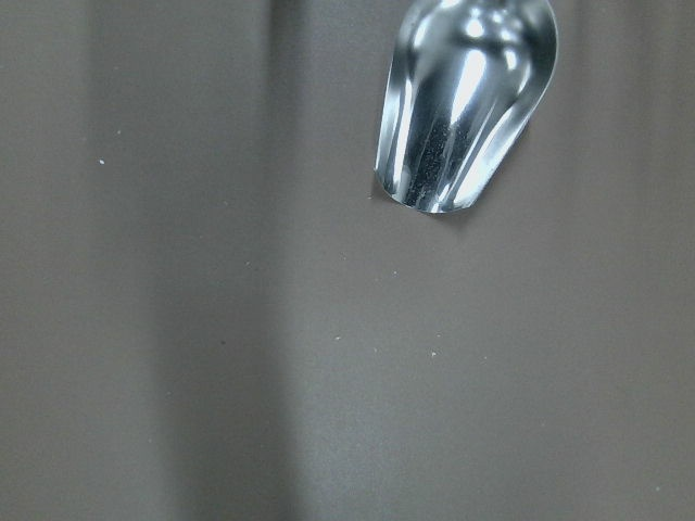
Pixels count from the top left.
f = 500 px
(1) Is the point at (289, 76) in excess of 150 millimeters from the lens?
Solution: yes
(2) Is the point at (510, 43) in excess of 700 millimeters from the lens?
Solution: no
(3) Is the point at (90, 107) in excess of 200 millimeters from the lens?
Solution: yes
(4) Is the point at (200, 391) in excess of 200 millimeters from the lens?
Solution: yes
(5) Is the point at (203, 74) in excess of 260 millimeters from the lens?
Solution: yes
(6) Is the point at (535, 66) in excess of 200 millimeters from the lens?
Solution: yes
